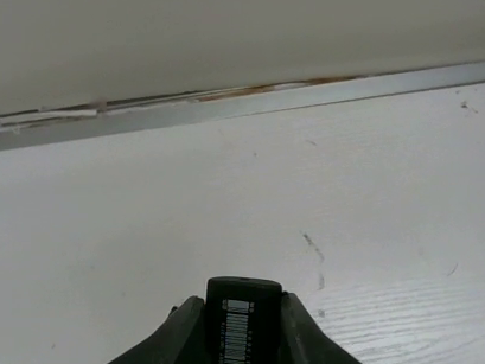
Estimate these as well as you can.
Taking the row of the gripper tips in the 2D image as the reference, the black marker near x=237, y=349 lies below it.
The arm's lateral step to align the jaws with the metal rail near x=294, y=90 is 36 mm right.
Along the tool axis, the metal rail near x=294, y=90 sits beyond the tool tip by 277 mm.
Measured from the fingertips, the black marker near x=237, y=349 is 21 mm away.
